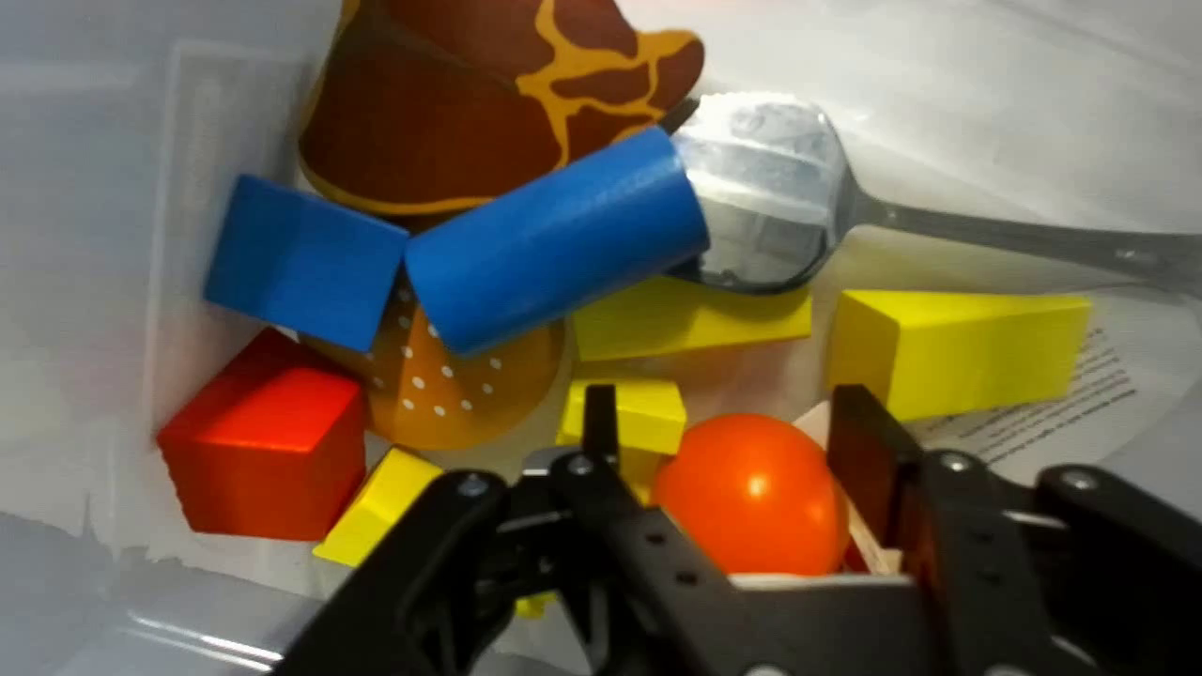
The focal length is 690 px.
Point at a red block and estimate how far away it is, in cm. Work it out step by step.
Pixel: (269, 441)
Edge pixels: (192, 530), (352, 376)
Span in the image = sqrt((352 - 192)**2 + (530 - 376)**2) = 222 px
Actual span ~ 5.2 cm
Distance = focal length * actual span / span in the image = 690 * 5.2 / 222 = 16.2 cm
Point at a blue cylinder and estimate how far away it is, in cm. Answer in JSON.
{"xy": [559, 238], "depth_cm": 13.5}
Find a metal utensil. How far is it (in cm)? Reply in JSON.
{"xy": [764, 188], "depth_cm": 15.7}
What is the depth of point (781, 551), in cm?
15.4
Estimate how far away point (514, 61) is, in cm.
14.9
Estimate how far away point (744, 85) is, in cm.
16.9
